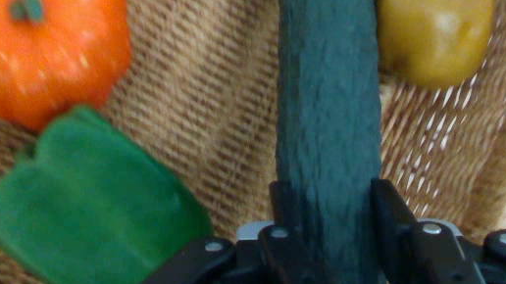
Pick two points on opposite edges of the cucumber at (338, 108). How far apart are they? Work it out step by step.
Actual span ≈ 3.4 cm
Edge pixels: (278, 111), (379, 107)
Apparent span = sqrt((379 - 278)^2 + (111 - 107)^2) = 101 px
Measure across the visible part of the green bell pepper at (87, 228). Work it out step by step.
Actual span ≈ 5.8 cm
Edge pixels: (44, 282), (147, 154)
Apparent span = sqrt((147 - 44)^2 + (282 - 154)^2) = 164 px
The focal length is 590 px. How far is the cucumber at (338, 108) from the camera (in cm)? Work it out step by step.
Depth = focal length * actual span / apparent span = 590 * 3.4 / 101 = 19.9 cm
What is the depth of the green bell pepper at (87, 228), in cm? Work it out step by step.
Depth = focal length * actual span / apparent span = 590 * 5.8 / 164 = 20.9 cm
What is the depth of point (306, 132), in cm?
19.3
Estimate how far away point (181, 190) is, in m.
0.23
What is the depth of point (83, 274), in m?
0.21
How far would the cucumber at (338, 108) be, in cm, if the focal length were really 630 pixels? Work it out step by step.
Depth = focal length * actual span / apparent span = 630 * 3.4 / 101 = 21.2 cm
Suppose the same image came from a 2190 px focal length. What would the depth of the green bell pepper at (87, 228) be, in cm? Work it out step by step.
Depth = focal length * actual span / apparent span = 2190 * 5.8 / 164 = 77.5 cm
